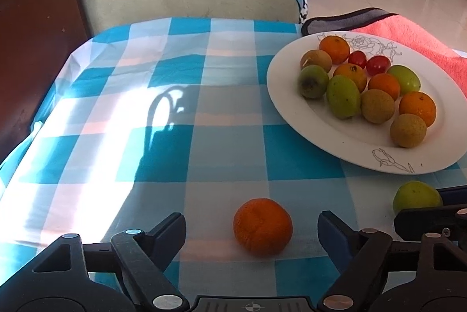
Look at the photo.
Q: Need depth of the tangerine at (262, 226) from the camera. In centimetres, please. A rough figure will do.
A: Roughly 15 cm
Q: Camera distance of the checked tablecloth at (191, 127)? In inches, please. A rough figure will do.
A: Roughly 9 in
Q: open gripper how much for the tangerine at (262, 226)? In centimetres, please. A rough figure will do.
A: Roughly 3 cm
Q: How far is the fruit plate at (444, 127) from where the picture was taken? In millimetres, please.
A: Roughly 219 mm
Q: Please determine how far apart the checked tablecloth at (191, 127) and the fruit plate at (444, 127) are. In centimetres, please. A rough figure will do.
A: Roughly 22 cm
